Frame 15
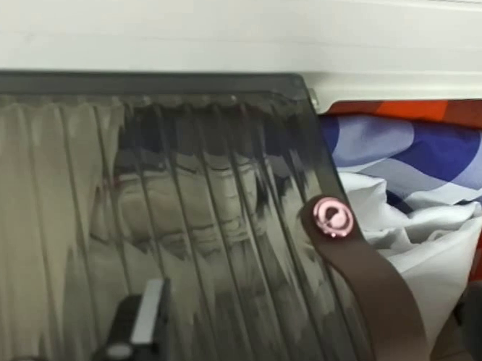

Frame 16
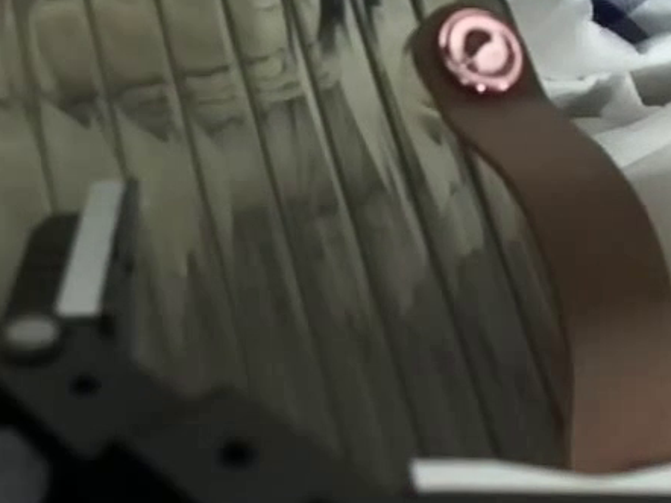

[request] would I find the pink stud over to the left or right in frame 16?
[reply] right
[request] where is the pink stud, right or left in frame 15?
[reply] right
